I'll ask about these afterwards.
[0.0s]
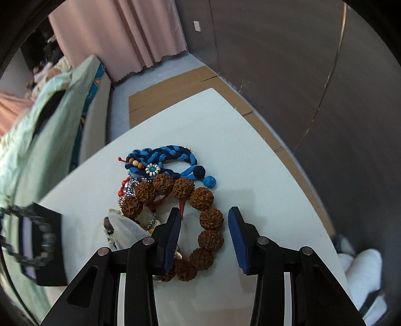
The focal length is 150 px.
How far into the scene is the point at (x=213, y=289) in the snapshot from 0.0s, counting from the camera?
It's 102 millimetres away.

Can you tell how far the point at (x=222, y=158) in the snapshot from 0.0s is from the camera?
Roughly 149 millimetres.

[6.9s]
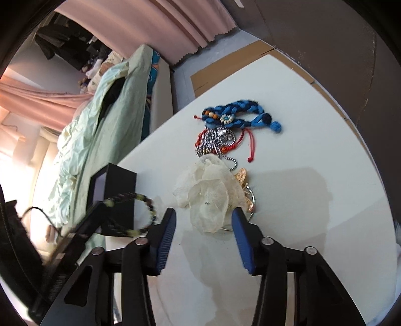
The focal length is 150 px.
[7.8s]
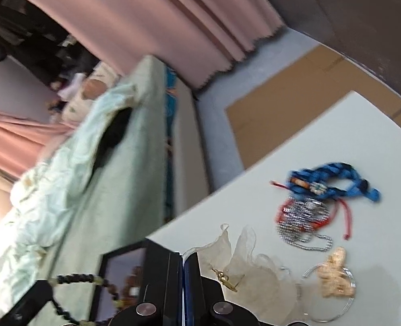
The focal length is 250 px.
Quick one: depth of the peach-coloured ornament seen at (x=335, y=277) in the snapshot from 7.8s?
Roughly 162 millimetres.

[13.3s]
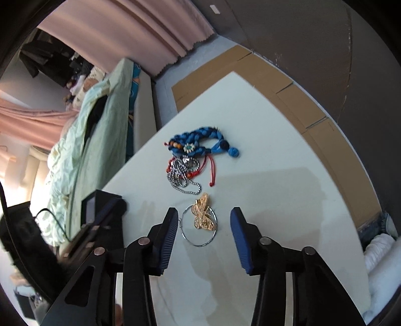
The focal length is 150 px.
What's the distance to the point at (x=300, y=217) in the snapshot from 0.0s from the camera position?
The point at (x=300, y=217) in the snapshot from 0.0s sits about 111 millimetres away.

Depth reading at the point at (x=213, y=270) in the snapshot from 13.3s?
Somewhere near 143 millimetres.

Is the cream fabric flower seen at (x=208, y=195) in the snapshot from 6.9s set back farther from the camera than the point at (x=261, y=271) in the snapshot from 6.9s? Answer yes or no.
yes

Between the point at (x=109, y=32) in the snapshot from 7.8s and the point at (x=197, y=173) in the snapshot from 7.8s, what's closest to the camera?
The point at (x=197, y=173) in the snapshot from 7.8s, by the look of it.

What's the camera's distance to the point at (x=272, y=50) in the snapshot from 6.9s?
Depth: 714 millimetres.

